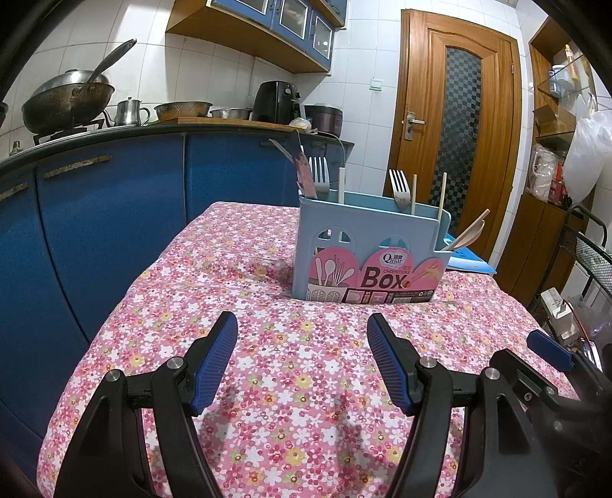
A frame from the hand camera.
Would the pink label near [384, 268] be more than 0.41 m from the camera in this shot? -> No.
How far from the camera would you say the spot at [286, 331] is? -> Approx. 0.207 m.
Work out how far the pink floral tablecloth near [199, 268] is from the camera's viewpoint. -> Approx. 0.287 m.
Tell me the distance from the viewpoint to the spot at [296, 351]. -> Approx. 0.187 m.
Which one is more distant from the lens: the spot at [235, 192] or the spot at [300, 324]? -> The spot at [235, 192].
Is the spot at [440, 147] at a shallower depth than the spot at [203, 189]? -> No.
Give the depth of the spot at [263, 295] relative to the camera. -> Approx. 0.250 m.
